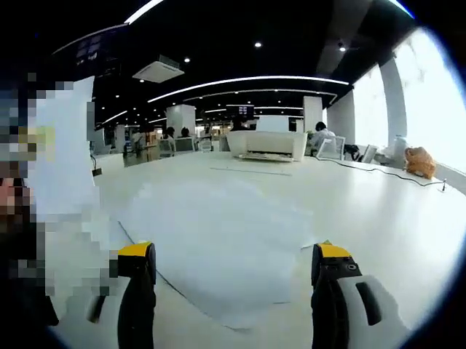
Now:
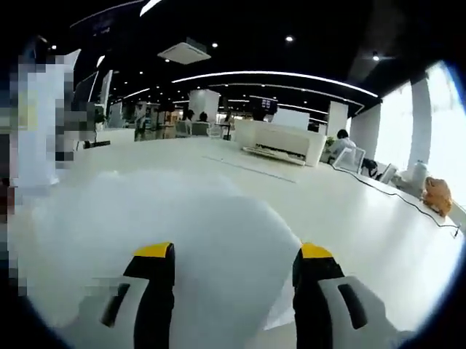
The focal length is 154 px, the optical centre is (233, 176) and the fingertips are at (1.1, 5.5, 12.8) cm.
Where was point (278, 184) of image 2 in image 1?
[278, 179]
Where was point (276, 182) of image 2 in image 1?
[276, 177]
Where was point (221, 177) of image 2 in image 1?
[230, 182]
